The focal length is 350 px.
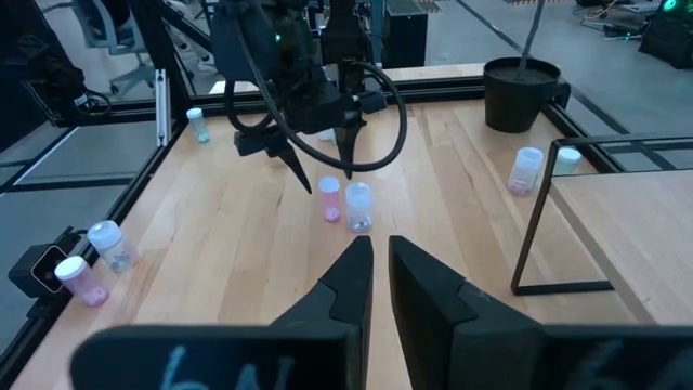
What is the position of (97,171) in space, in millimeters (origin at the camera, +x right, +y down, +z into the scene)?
(-1575, -128, 2185)

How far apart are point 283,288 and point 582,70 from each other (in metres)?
3.422

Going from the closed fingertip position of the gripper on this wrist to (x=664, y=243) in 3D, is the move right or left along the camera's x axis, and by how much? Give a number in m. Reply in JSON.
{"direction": "right", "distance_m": 0.205}

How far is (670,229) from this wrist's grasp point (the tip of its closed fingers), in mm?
255

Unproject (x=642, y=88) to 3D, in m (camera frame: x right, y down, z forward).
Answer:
(2.226, -0.778, 2.588)

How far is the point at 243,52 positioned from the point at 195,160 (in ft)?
1.222

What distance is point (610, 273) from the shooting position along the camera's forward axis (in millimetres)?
225

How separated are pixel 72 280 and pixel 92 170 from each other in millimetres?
2276

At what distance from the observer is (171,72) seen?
68.8cm

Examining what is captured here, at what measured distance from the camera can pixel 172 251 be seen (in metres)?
0.458

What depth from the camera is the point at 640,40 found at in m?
3.347

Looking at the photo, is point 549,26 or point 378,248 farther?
point 549,26

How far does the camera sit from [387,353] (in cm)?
33.6

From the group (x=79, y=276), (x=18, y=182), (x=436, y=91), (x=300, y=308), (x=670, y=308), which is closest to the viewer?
(x=300, y=308)

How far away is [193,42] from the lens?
65.8 centimetres

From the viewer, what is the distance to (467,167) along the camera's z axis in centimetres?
55.3

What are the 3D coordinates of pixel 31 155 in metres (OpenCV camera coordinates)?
(-2.198, -0.254, 2.405)

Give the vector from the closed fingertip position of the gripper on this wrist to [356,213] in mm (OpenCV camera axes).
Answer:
(2, 9, 335)

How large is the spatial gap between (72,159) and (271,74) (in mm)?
2685

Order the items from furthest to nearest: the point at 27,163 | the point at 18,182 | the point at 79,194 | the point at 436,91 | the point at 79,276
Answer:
the point at 27,163 → the point at 18,182 → the point at 79,194 → the point at 436,91 → the point at 79,276

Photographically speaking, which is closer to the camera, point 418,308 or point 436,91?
point 418,308

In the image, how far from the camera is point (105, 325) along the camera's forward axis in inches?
14.99

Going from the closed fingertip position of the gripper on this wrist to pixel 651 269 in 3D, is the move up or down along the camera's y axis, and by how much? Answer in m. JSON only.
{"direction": "down", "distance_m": 0.031}

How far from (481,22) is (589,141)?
177.68 inches

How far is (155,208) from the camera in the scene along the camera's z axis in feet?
1.738

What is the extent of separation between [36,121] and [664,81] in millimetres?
4880

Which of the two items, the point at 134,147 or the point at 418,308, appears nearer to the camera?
the point at 418,308
